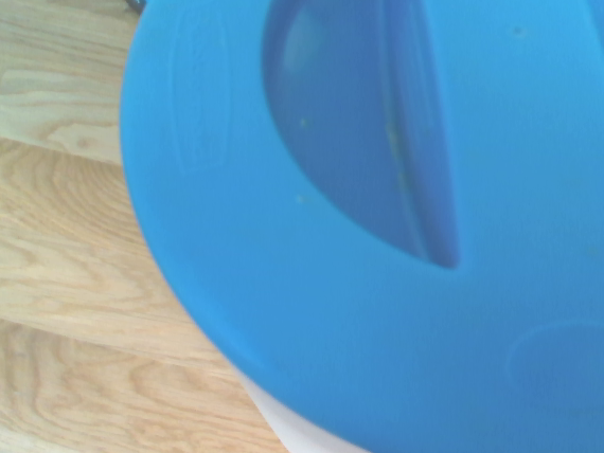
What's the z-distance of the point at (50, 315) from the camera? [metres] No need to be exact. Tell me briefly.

It's about 0.34 metres away.

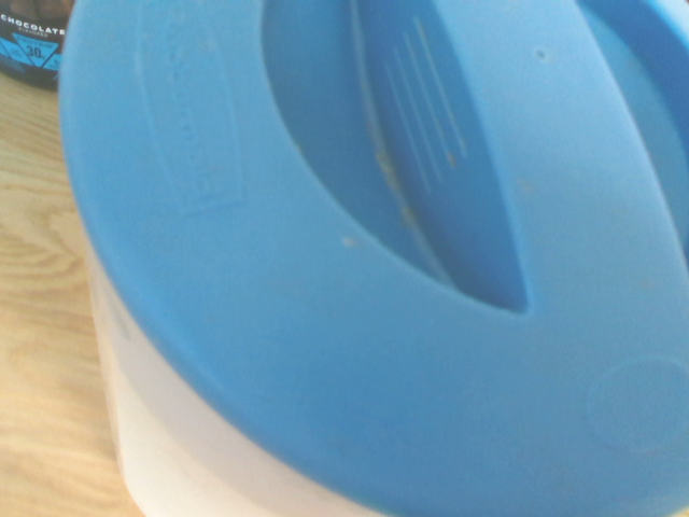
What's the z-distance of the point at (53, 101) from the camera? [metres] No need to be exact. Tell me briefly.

It's about 0.40 metres away.

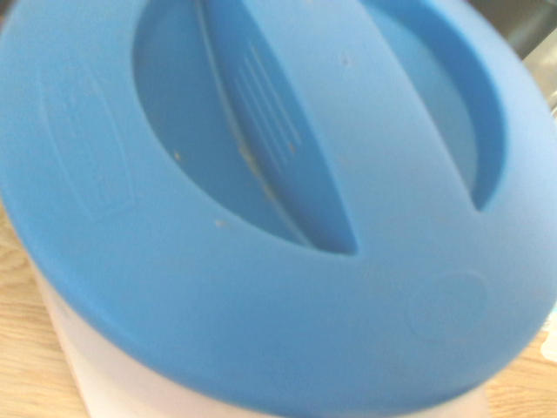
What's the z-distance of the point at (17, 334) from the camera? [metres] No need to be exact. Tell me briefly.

It's about 0.30 metres away.

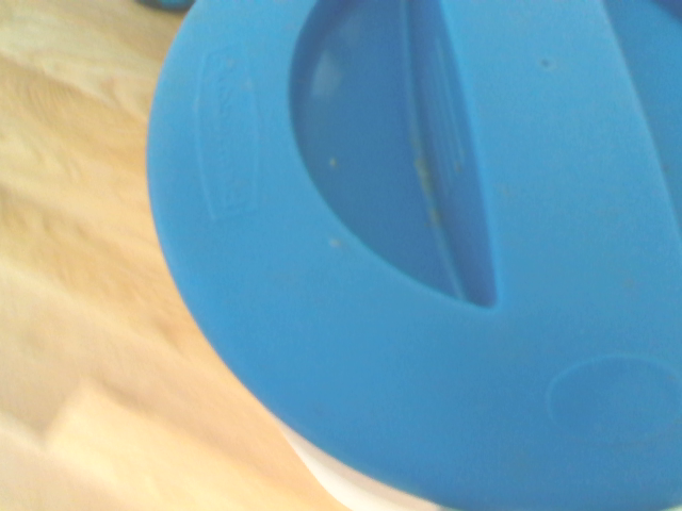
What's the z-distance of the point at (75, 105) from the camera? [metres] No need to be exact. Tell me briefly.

It's about 0.54 metres away.

